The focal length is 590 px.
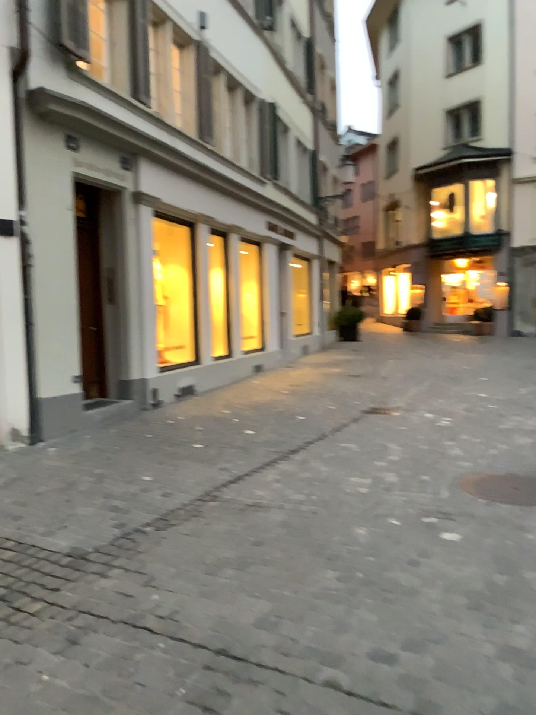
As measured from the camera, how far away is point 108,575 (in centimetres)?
291

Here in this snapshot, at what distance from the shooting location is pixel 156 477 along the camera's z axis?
4559mm

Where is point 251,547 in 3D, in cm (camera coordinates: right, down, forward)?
(-8, 106, 316)

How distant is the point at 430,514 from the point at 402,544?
504 millimetres

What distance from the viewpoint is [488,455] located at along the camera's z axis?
4691mm

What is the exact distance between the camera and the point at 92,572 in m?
2.95

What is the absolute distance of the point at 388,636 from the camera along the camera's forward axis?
2.28 m

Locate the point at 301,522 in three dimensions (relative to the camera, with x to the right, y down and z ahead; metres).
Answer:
(0.21, 1.02, 3.49)

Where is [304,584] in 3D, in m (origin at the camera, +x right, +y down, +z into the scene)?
(0.17, 1.08, 2.71)

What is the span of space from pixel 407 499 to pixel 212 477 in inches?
59.9

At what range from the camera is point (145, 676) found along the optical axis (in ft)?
6.81

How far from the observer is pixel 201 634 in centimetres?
234

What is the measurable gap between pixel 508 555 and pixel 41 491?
3.12 metres

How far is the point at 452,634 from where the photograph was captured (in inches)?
89.9

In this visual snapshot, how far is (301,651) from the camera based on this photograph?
2.21 meters
